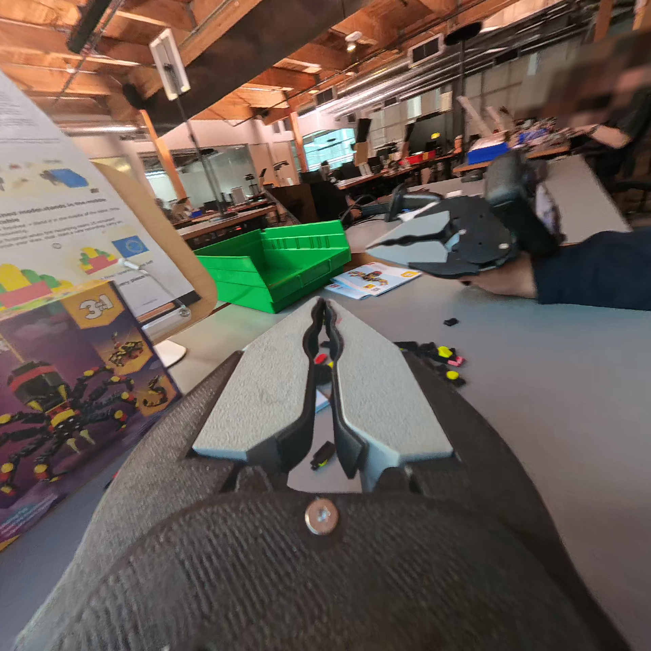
Could you estimate how far the booklet located at (373, 278) is from the camera? Round it.
Answer:
48 cm
How much deeper does the wooden stand located at (198, 263) sit in the image than the grey table located at (528, 387)? Round it.
Answer:
18 cm
How do the spot at (618, 204) and the green bin located at (281, 260) compare, which is closer to the camera?
Answer:
The green bin located at (281, 260)
Along the viewing direction, how far away is the spot at (640, 127)? Round it.
Answer:
190 cm
Tell me how far it is between the wooden stand located at (198, 263) and the grey table located at (528, 387). Round it.
Answer:
41 cm
Determine whether the spot at (312, 469) is positioned at a distance of less than 40 cm from the camera.
Answer:
Yes
